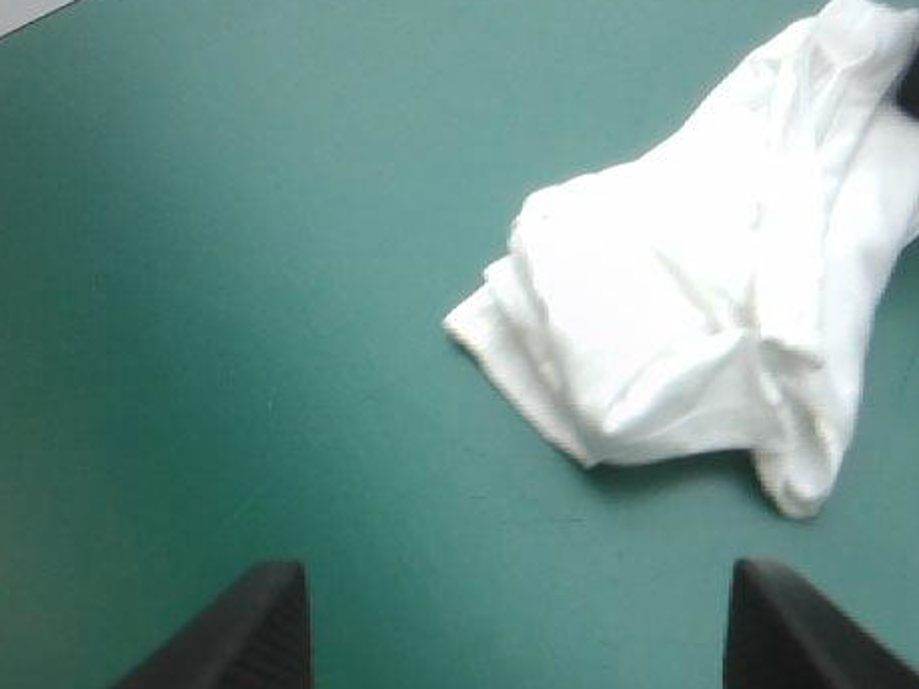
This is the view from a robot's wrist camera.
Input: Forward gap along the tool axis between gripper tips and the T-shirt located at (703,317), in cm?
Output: Roughly 33.1 centimeters
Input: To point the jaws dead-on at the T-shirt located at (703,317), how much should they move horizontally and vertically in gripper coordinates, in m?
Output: Right by 0.088 meters and down by 0.066 meters
